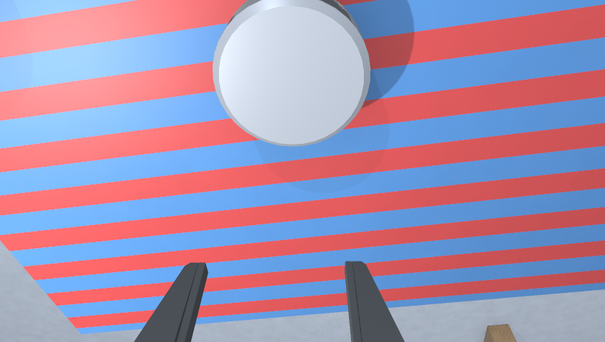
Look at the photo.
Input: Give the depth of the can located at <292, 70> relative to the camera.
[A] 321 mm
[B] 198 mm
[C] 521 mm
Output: [B]
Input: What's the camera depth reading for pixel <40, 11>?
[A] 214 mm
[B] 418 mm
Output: [A]
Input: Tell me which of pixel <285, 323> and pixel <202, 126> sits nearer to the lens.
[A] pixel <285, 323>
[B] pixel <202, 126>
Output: [B]
